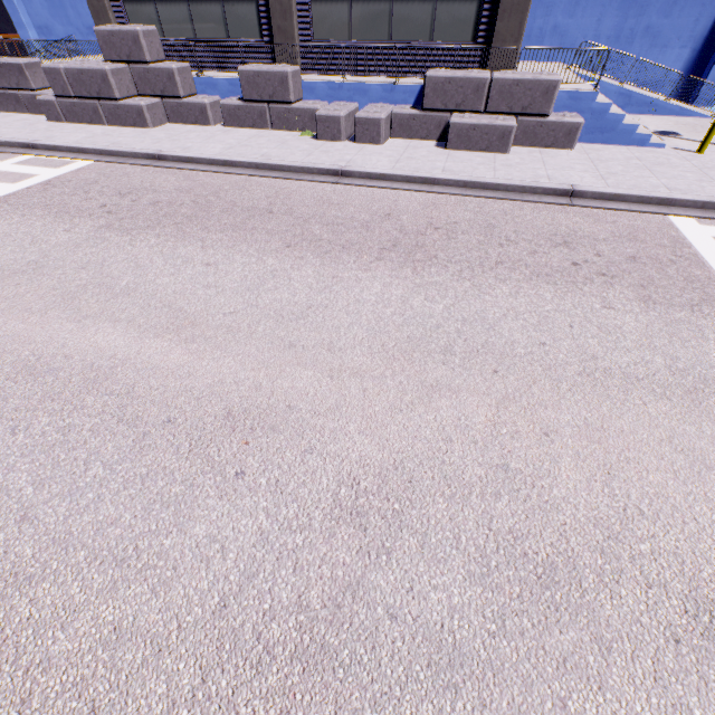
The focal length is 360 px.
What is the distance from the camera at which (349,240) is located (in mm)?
7395

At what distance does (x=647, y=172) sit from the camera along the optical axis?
32.0 feet

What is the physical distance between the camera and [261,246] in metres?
7.22

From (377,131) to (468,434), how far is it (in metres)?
11.2

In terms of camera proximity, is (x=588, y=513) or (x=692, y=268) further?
(x=692, y=268)

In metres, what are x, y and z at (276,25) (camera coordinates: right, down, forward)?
(-3.01, -12.33, 13.27)

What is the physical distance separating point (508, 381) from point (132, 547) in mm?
4358

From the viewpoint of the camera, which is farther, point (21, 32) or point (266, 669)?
point (21, 32)

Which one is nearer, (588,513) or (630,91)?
(588,513)

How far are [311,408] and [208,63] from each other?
17607mm

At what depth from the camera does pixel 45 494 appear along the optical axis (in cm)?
347

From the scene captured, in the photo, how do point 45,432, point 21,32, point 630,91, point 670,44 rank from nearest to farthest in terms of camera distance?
point 45,432
point 630,91
point 670,44
point 21,32

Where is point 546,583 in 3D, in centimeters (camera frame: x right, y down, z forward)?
(155, 185, 293)

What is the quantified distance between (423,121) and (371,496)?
12692 mm

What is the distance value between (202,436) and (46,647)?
192 centimetres

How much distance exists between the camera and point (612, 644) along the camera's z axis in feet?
8.68

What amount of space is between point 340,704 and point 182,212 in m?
9.26

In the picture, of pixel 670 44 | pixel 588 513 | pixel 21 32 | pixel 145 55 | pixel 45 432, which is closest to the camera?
pixel 588 513

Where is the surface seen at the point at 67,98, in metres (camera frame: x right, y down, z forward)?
(-11.11, -9.91, 13.70)

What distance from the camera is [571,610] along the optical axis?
279 cm

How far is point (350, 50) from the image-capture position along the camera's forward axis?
39.8ft

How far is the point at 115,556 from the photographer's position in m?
3.07

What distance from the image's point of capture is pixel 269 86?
12461 mm
